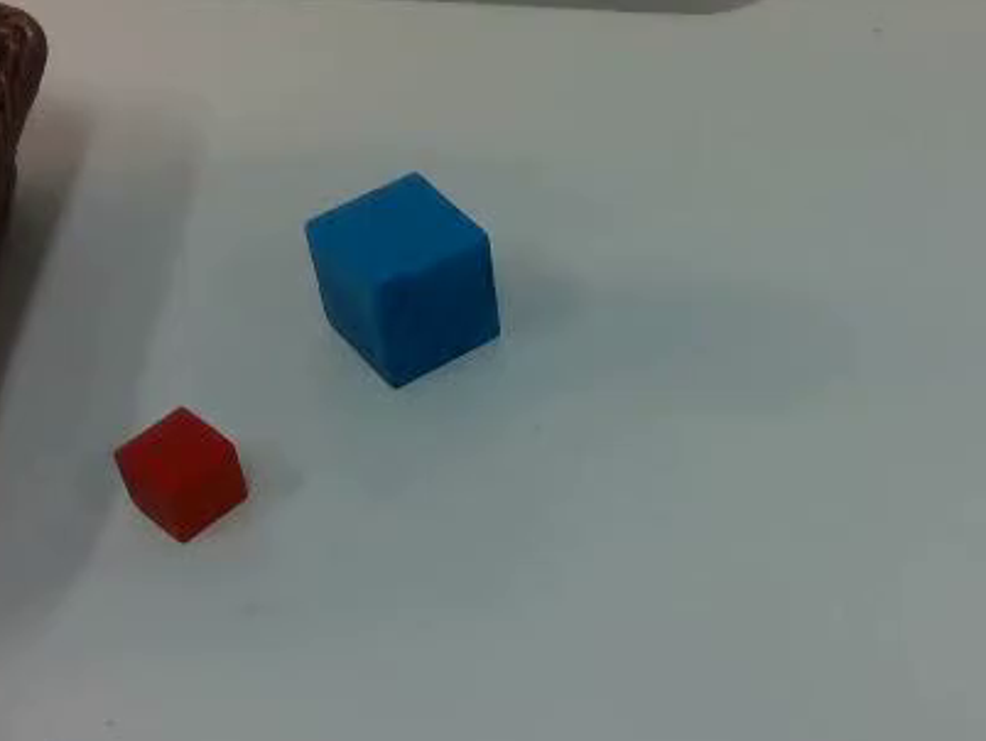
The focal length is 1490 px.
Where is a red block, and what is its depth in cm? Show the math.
Pixel: (182, 472)
Opposite edges: (151, 428), (216, 519)
Size in the image = sqrt((216 - 151)^2 + (519 - 428)^2) = 112 px
Actual size ≈ 3.8 cm
Distance = focal length * actual size / size in the image = 1490 * 3.8 / 112 = 50.6 cm
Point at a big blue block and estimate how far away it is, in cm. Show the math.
Pixel: (405, 276)
Opposite edges: (366, 195), (449, 359)
Size in the image = sqrt((449 - 366)^2 + (359 - 195)^2) = 184 px
Actual size ≈ 6.6 cm
Distance = focal length * actual size / size in the image = 1490 * 6.6 / 184 = 53.4 cm
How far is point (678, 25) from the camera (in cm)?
71.0
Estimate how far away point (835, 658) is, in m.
0.471
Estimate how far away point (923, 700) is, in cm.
46.0
